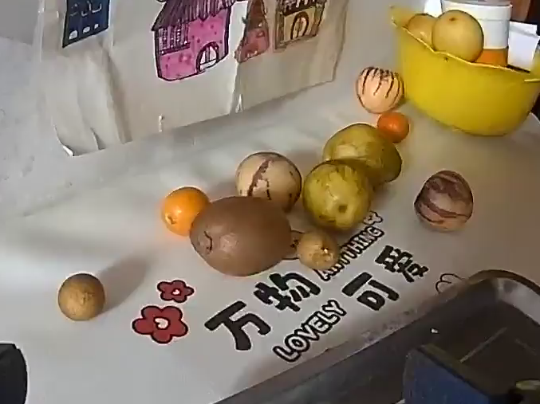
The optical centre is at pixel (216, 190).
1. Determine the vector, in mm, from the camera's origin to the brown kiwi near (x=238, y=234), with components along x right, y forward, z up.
(15, 363, -17)
